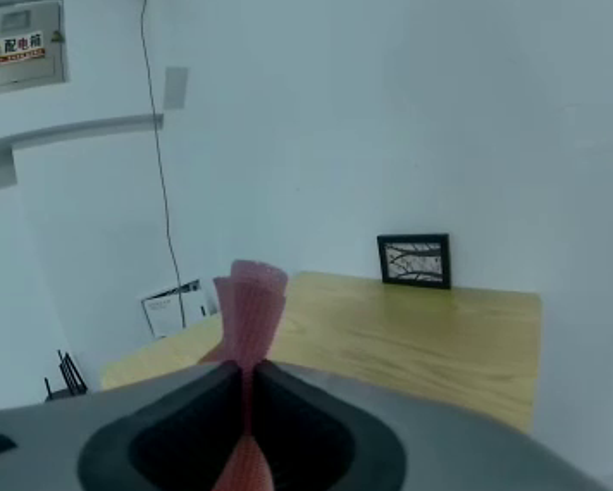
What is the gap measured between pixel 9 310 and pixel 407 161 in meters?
1.425

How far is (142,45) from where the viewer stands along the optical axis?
85.7 cm

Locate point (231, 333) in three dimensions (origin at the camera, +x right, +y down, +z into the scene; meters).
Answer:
(-0.031, 0.038, 0.104)

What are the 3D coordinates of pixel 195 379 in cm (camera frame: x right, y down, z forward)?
(-3.7, 4.8, 8.1)

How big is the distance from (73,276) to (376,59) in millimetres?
1204

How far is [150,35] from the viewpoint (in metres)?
0.857

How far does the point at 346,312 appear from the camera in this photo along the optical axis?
50.1cm

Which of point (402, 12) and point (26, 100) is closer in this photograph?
point (402, 12)

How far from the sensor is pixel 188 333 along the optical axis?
51.0cm

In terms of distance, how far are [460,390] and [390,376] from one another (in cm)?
8.7

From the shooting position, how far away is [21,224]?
2.108 ft

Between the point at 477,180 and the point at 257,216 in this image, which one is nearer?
the point at 477,180

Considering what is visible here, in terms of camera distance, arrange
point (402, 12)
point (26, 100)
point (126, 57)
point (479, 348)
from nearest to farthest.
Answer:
point (479, 348), point (402, 12), point (26, 100), point (126, 57)

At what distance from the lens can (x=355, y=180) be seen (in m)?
0.579

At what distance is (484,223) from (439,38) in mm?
322

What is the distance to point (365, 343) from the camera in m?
0.396

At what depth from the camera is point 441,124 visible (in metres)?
0.425
